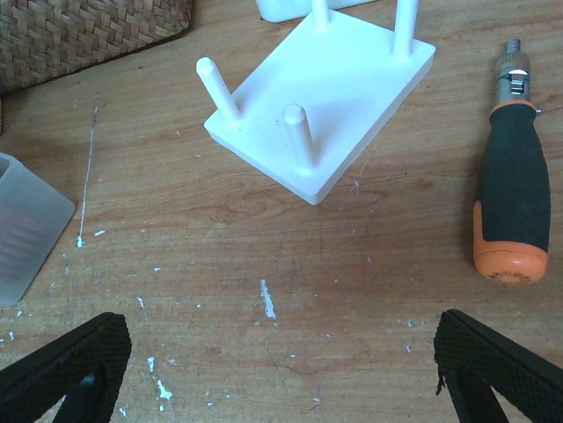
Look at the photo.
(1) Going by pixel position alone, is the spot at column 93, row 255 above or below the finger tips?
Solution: The spot at column 93, row 255 appears above the finger tips in the camera image.
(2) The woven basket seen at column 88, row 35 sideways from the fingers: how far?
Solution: Best guess: 7.7 in left.
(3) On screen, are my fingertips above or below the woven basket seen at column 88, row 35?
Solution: The fingertips appear below the woven basket seen at column 88, row 35 in the picture.
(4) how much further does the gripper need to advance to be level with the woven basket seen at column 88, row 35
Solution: I'd say 11.9 in.
